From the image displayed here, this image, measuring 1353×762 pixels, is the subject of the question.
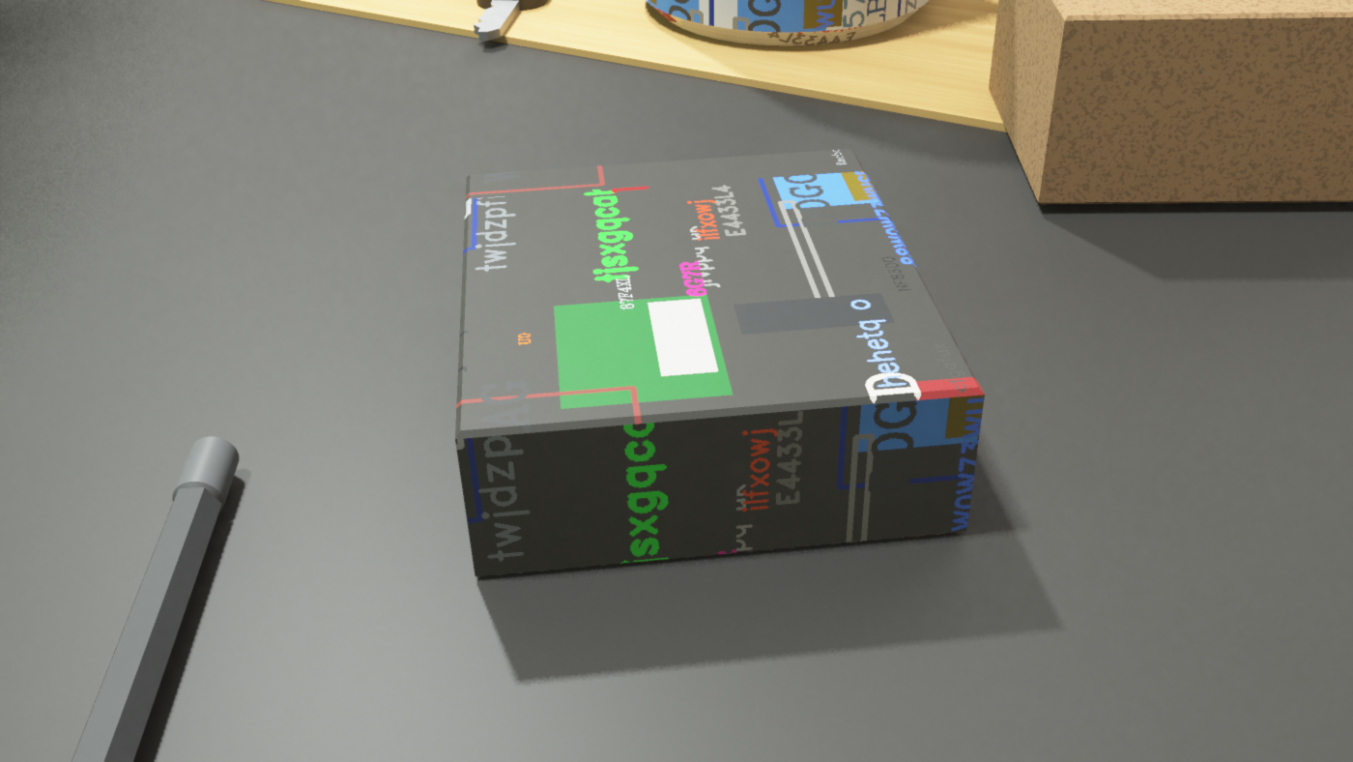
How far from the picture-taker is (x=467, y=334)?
0.202 m

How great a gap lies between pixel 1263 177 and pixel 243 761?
23.1 cm

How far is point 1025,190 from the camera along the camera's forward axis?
29.8 cm

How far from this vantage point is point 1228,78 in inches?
10.61

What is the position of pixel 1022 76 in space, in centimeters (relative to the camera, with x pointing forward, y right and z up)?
(30.1, 7.9, 6.9)

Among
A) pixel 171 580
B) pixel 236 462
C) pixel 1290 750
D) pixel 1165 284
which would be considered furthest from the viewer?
pixel 1165 284

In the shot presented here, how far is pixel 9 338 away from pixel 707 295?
0.141 metres

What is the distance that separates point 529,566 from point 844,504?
4.7cm

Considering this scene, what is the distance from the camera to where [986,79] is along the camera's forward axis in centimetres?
34.7

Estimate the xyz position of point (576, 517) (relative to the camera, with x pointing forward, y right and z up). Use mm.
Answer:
(191, -14, -20)

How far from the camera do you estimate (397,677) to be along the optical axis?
180 mm

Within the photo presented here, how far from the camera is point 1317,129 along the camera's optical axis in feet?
0.902

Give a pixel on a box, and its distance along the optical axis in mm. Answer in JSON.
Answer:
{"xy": [701, 366], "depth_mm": 193}

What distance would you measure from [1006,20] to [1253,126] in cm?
6.8

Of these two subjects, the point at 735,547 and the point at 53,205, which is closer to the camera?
the point at 735,547

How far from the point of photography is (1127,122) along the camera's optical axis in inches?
10.84

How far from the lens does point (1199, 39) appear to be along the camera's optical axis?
265mm

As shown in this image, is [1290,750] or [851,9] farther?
[851,9]
